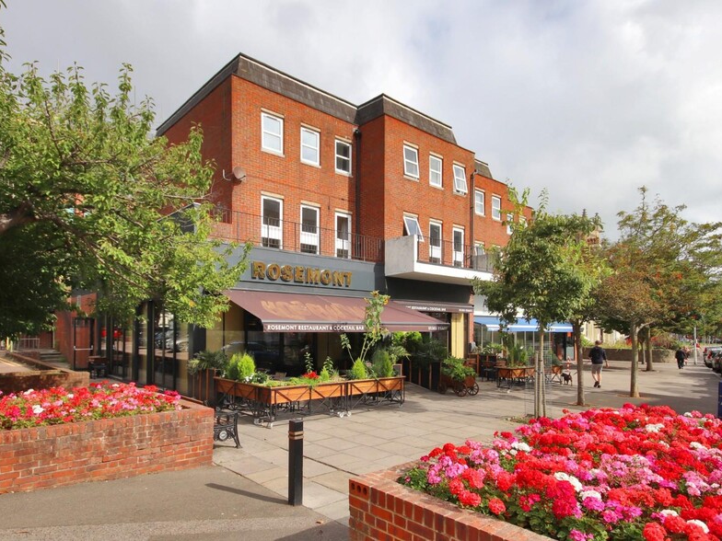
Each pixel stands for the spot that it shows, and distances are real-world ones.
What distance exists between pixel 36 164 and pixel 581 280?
9824mm

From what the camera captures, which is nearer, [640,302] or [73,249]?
[73,249]

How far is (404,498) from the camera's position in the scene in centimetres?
345

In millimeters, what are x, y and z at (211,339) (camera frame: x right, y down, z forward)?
(-4121, 1911, 13855)

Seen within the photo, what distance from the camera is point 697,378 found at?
24445mm

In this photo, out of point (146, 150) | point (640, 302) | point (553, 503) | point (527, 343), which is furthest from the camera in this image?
point (527, 343)

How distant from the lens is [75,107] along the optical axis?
7.11 m

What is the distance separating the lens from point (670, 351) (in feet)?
122

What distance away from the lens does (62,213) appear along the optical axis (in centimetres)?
760

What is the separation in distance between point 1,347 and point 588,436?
3514 centimetres

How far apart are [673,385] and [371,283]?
42.7 ft

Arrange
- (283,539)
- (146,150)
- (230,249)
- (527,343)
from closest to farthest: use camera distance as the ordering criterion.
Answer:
(283,539), (146,150), (230,249), (527,343)

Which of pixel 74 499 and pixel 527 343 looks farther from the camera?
pixel 527 343

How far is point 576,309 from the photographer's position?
11.9 metres

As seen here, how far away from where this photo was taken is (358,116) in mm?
20099

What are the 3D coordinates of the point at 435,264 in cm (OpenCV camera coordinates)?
(265, -22, 1831)

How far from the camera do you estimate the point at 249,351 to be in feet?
48.7

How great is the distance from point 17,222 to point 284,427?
6.00 meters

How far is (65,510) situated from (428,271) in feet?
45.8

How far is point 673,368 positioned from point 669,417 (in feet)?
95.8

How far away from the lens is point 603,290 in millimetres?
14541

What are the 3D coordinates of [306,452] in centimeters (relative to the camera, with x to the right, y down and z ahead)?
(-91, 301, 838)

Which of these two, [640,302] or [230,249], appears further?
[640,302]
